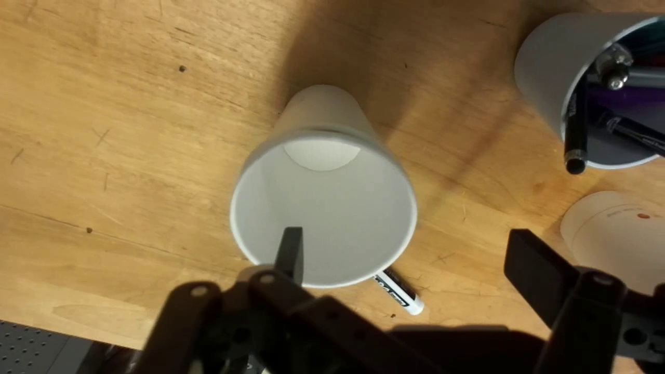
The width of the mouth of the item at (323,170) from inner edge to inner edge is 8.2 cm.
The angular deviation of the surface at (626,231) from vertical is 6 deg.
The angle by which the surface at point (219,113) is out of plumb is 90 deg.
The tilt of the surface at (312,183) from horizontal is 89 deg.
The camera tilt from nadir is 32 deg.
